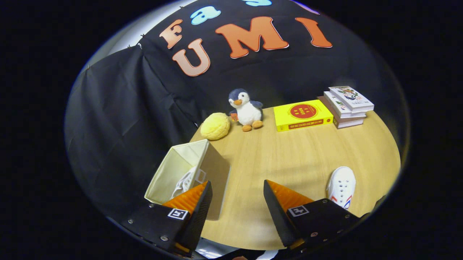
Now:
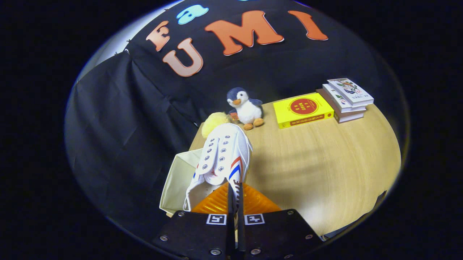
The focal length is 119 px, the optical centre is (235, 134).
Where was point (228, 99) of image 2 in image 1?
[230, 99]
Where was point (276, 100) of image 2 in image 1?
[277, 105]
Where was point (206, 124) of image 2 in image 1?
[206, 122]
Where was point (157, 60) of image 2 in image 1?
[167, 57]
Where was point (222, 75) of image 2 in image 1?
[227, 77]
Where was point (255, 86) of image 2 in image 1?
[257, 90]
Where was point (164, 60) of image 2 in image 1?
[173, 58]
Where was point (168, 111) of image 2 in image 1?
[170, 108]
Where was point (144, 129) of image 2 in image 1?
[145, 123]
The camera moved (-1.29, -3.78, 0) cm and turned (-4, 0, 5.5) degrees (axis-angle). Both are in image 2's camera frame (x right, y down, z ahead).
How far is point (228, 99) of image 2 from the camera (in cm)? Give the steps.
In image 1: (230, 99)
Lens distortion: too large to triangulate
Depth ~ 51.9 cm
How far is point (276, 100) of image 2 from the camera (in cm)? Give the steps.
In image 1: (277, 105)
Lens distortion: too large to triangulate
Depth ~ 72.0 cm
